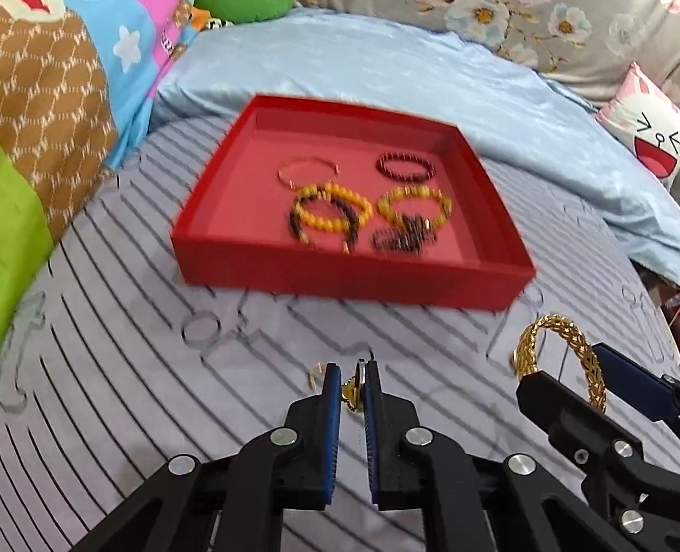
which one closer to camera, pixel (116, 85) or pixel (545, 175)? pixel (116, 85)
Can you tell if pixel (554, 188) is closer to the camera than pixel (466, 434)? No
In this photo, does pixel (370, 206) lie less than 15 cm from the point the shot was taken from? No
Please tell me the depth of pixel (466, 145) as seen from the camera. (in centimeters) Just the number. 32.8
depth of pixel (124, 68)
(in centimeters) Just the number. 27.8
